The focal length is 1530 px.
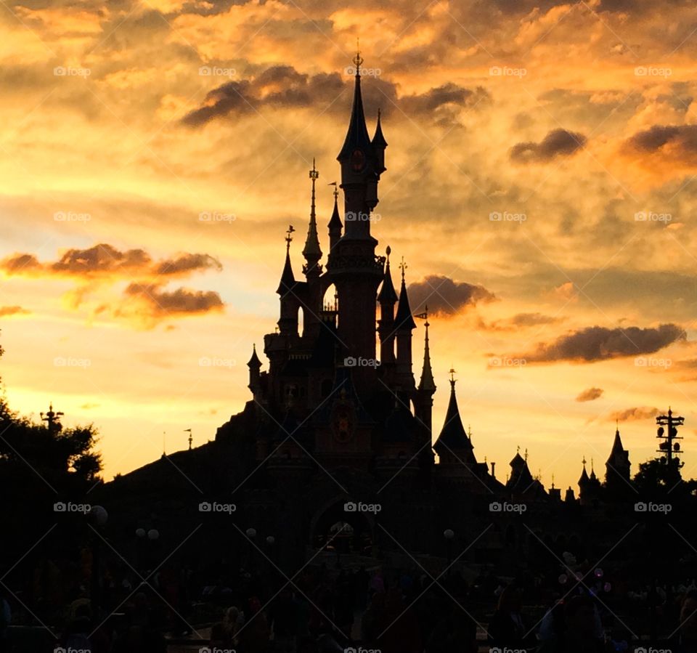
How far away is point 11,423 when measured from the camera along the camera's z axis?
49.6m

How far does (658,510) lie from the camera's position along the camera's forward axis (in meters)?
39.0

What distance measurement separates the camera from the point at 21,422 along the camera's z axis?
54625 mm

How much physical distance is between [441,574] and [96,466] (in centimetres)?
1357

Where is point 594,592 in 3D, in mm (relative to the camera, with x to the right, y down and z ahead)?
(5296, 5726, 33031)

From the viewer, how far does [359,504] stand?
3125 inches

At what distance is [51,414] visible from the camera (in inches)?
2625

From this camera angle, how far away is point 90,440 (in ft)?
186

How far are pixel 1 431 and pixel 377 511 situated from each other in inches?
1342

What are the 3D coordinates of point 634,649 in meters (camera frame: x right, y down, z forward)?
(4.98, 5.62, 26.72)

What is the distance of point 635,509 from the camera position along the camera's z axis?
2375 inches

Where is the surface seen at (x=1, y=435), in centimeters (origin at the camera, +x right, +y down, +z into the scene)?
(-1069, 336, 4728)

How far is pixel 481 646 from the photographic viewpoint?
3347 centimetres

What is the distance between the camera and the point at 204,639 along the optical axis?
32656 mm
